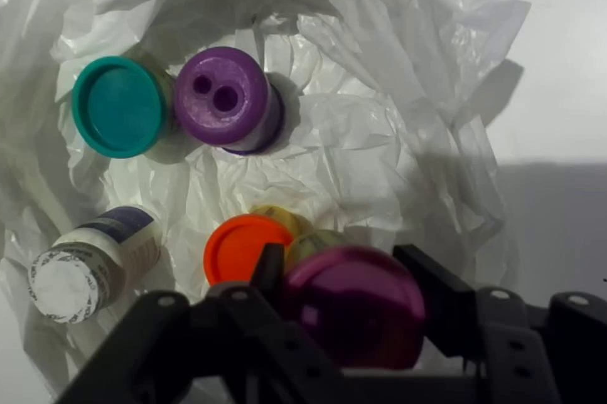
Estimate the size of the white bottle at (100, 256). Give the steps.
Actual size: about 8.5 cm
Edge pixels: (38, 308), (151, 214)
Size in pixels = sqrt((151 - 38)^2 + (308 - 214)^2) = 147 px
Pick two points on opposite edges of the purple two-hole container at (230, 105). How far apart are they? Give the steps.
Actual size: about 4.4 cm
Edge pixels: (209, 144), (252, 58)
Size in pixels = sqrt((252 - 209)^2 + (144 - 58)^2) = 96 px
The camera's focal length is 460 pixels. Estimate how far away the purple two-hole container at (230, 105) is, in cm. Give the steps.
Depth = focal length * actual size / size in pixels = 460 * 4.4 / 96 = 21.1 cm
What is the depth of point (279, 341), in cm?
9.7
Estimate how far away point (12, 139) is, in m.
0.264
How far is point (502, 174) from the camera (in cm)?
24.5
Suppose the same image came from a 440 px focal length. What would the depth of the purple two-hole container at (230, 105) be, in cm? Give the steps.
Depth = focal length * actual size / size in pixels = 440 * 4.4 / 96 = 20.2 cm
